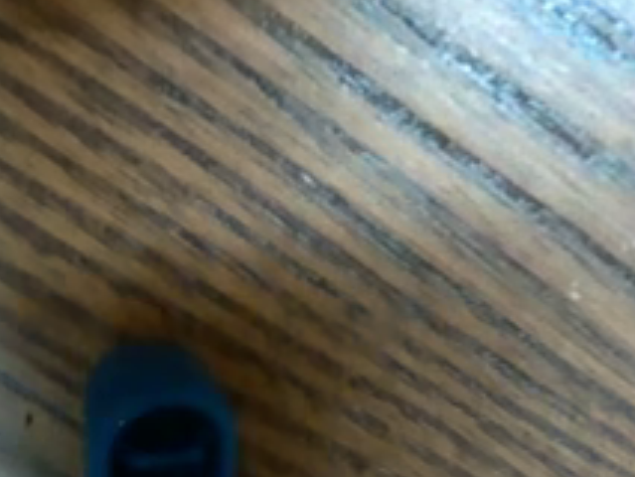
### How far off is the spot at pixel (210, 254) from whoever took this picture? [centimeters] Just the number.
7.3

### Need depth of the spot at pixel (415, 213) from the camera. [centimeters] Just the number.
7.4

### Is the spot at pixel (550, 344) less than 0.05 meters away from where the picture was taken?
nope

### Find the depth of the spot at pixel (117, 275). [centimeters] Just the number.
7.3

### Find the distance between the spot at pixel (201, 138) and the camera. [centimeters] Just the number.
7.0

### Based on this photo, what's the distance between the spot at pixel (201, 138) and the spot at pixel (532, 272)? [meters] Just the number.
0.027

